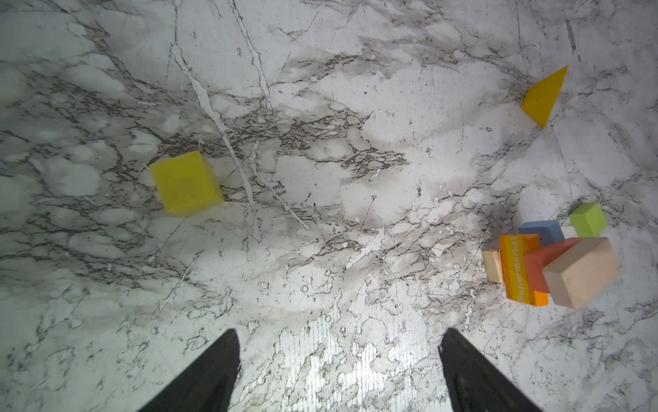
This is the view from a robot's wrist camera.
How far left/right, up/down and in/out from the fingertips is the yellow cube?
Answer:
left: 9.6 cm, up: 3.7 cm and forward: 7.8 cm
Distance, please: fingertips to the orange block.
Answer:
20.2 cm
